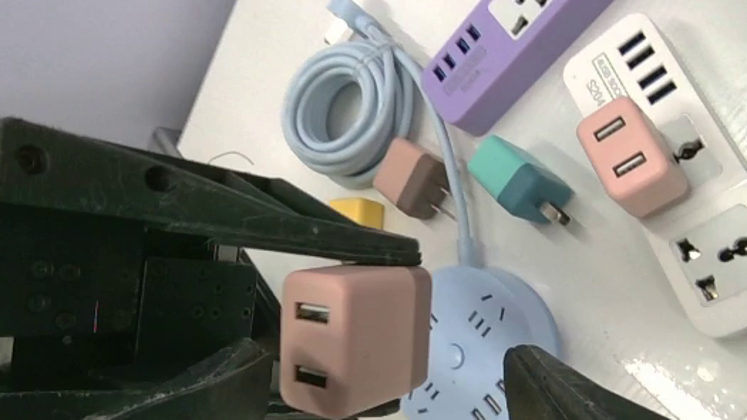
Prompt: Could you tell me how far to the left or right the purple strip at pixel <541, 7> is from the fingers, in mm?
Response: right by 82

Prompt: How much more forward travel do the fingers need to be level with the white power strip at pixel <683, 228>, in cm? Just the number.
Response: 10

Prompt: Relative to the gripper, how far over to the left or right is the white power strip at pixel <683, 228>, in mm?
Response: right by 131

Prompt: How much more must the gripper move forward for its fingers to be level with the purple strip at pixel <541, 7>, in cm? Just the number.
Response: 23

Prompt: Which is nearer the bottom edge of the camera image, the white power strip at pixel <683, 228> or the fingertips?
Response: the fingertips

